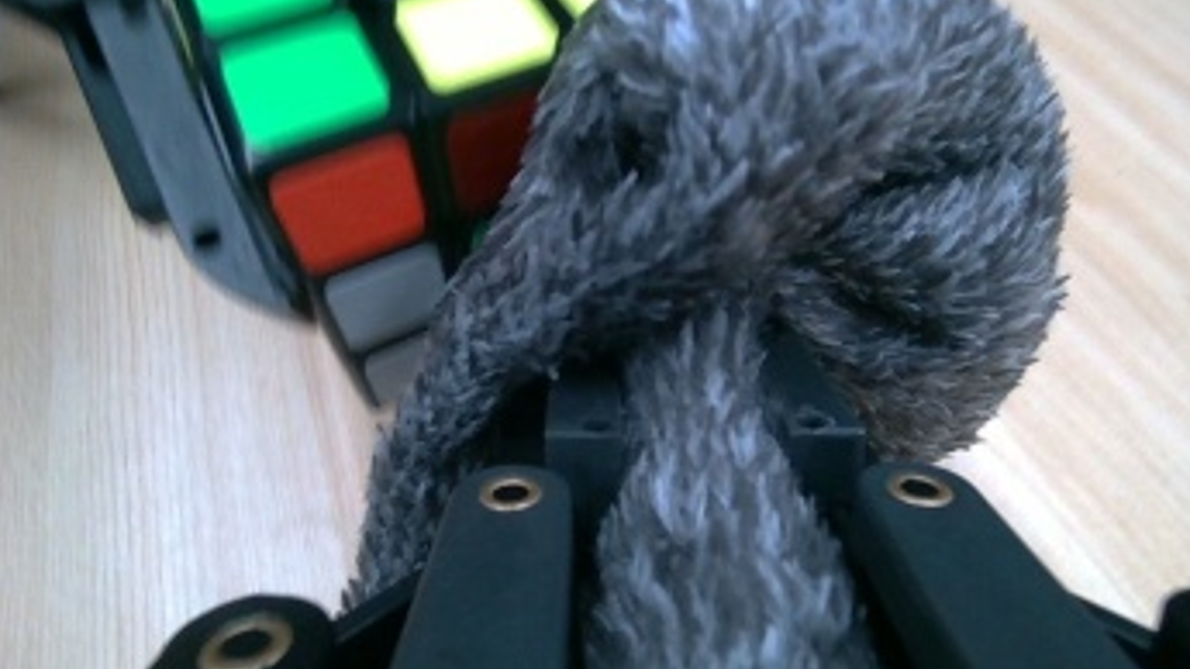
Can I get the width of the cube, in mm?
=> 15 millimetres
Estimate the distance that separates the cube located at (343,94) and the bunched cloth located at (791,215). Use mm.
=> 47 millimetres
Say the depth of the bunched cloth. Use mm.
=> 72 millimetres
what depth is the cube at
Use mm.
=> 77 millimetres
